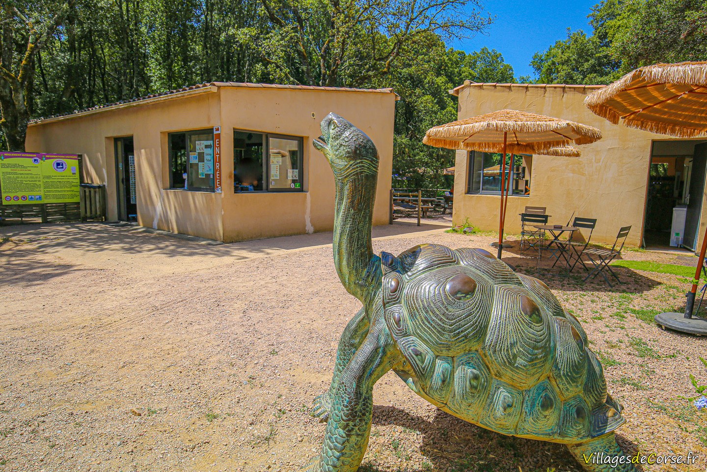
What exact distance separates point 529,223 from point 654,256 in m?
2.83

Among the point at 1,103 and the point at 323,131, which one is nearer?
the point at 323,131

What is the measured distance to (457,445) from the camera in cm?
268

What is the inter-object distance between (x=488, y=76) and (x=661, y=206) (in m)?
35.1

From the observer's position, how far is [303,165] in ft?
37.3

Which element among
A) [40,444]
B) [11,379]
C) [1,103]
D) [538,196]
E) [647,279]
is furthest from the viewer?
[1,103]

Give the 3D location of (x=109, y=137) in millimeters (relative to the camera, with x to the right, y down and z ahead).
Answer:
(-7731, -3100, 12531)

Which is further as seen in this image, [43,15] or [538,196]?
[43,15]

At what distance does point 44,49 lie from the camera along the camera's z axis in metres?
19.6

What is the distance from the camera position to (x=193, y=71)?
76.7 feet

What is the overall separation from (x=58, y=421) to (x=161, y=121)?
947cm

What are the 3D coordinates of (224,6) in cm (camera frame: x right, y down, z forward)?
(-736, -1302, 2252)

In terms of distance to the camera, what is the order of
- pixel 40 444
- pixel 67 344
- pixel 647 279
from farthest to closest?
pixel 647 279 → pixel 67 344 → pixel 40 444

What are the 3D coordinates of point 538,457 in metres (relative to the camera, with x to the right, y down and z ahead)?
(1.19, 1.43, 2.56)

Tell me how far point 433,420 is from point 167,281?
4.92m

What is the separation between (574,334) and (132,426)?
2922mm

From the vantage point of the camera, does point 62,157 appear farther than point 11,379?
Yes

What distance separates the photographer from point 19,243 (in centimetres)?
888

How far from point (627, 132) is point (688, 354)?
7.75 m

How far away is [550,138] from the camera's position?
25.0 feet

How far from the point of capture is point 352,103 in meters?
12.2

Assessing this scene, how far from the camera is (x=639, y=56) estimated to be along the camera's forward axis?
53.0 ft

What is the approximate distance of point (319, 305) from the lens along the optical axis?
5422 millimetres
